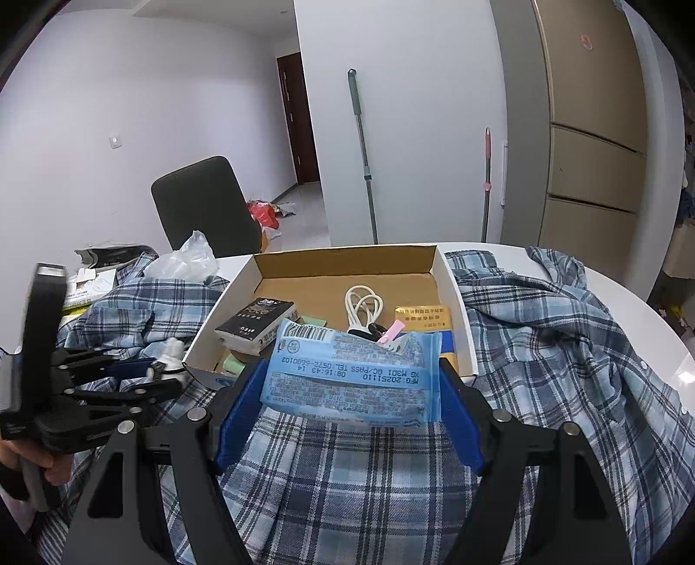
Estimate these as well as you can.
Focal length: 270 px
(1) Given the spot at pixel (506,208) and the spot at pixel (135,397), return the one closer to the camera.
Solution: the spot at pixel (135,397)
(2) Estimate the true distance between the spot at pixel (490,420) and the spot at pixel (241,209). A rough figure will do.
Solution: 116 cm
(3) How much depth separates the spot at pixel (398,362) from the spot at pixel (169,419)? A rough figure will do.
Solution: 9 cm
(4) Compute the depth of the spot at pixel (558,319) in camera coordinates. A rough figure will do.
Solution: 19 cm
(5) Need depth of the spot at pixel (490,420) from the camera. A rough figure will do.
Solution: 7 cm
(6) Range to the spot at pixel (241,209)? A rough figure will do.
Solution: 104 cm
